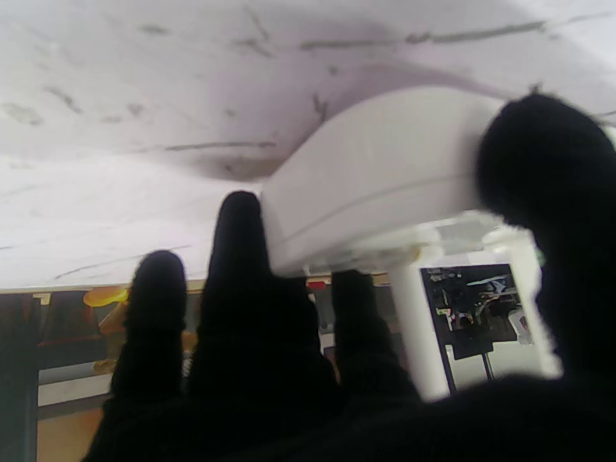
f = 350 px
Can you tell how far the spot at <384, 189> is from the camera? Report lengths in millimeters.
Its depth is about 80 millimeters.

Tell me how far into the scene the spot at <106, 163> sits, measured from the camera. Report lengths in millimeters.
Estimated at 126 millimeters.

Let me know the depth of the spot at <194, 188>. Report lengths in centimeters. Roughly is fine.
Maybe 15 centimeters.

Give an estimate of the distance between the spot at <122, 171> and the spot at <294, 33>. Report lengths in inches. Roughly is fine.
It comes to 3 inches.

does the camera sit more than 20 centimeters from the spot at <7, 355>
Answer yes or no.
yes

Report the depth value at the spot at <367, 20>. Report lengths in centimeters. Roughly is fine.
About 8 centimeters from the camera.

